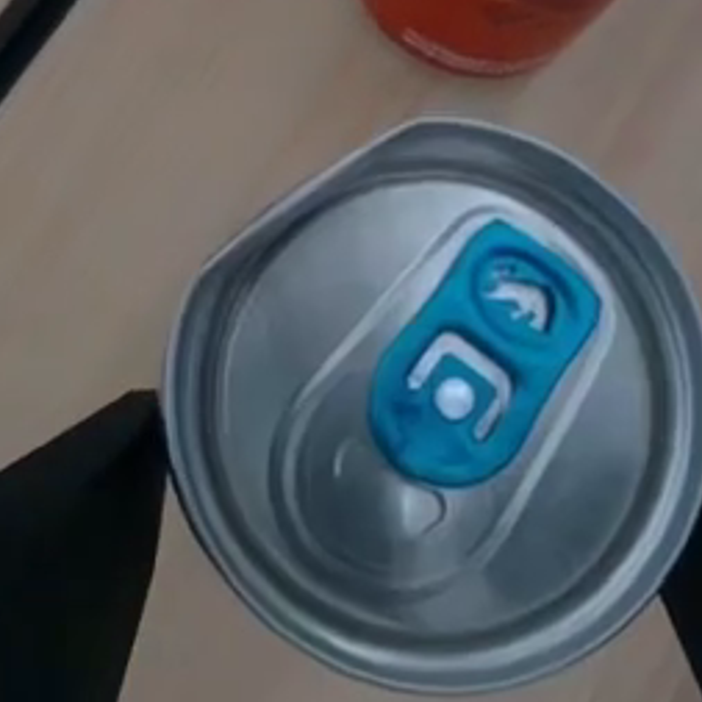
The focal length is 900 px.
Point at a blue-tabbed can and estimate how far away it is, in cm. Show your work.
Pixel: (437, 439)
Endpoints: (271, 208), (626, 623)
Size in the image = √((626 - 271)² + (623 - 208)²) = 546 px
Physical size ≈ 5.0 cm
Depth = focal length × physical size / size in the image = 900 × 5.0 / 546 = 8.2 cm
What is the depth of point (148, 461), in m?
0.09
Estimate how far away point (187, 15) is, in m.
0.22
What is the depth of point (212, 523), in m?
0.08
